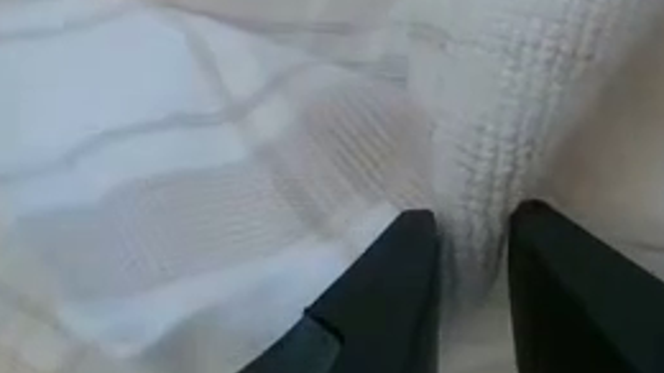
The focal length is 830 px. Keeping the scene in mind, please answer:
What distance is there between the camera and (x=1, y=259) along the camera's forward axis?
0.795ft

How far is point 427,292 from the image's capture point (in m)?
0.080

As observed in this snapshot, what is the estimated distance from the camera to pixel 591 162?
0.120m

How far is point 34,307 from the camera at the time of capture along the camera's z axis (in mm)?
237

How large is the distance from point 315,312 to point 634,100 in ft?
0.225

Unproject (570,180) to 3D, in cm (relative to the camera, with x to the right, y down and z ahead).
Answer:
(3.5, -0.1, 12.0)

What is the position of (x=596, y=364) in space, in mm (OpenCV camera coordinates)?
(23, 15, 72)

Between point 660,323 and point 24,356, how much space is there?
0.204m

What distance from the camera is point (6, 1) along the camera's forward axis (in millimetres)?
231

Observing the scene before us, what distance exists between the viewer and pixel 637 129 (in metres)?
0.119

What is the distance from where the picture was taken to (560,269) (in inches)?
3.25

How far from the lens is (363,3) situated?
0.670ft

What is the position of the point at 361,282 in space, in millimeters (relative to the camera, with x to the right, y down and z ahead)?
(3, 9, 81)

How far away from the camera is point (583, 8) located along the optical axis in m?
0.106
